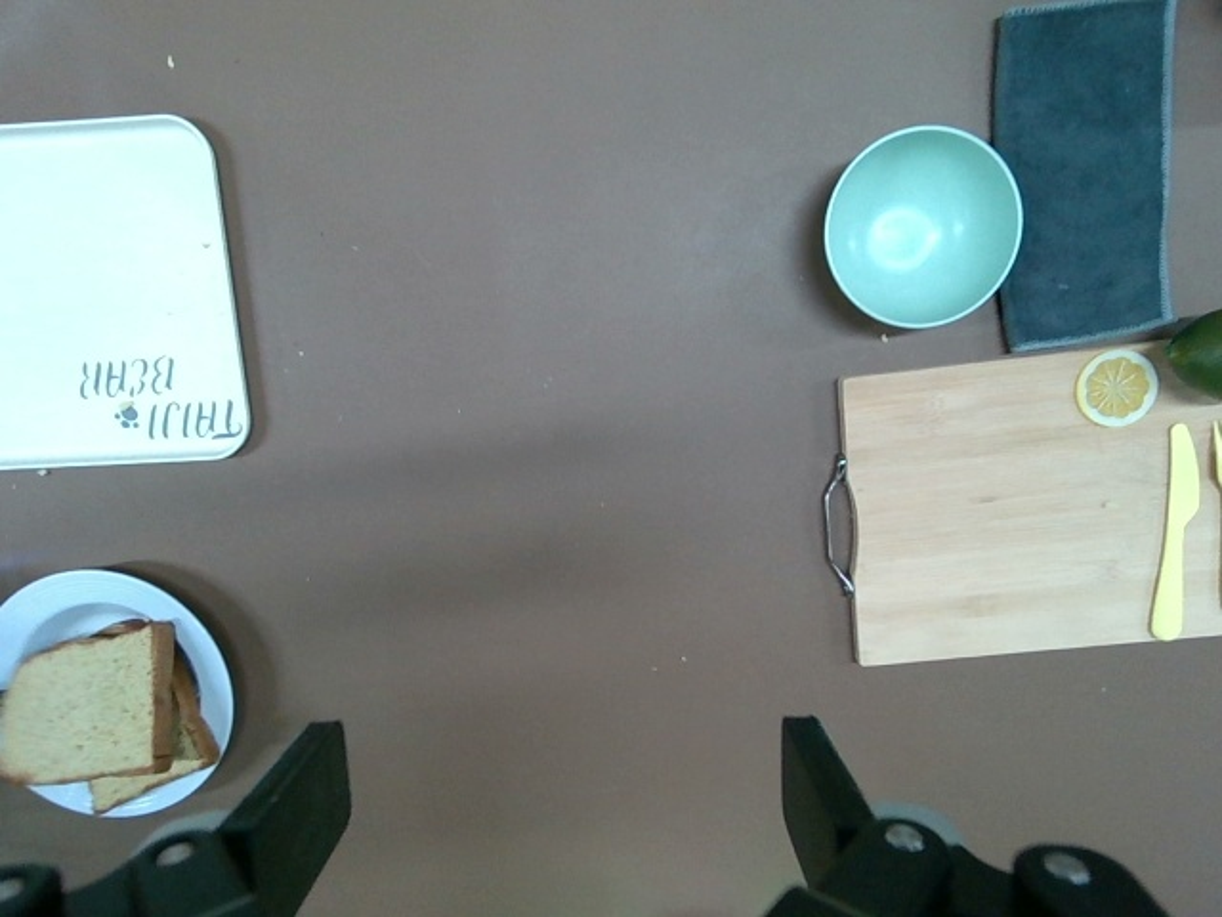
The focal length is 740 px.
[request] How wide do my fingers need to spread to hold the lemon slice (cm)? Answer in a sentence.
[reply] That'd be about 6.0 centimetres.
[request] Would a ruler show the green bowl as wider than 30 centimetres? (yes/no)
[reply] no
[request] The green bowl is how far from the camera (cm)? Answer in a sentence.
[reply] It's 54.1 centimetres away.
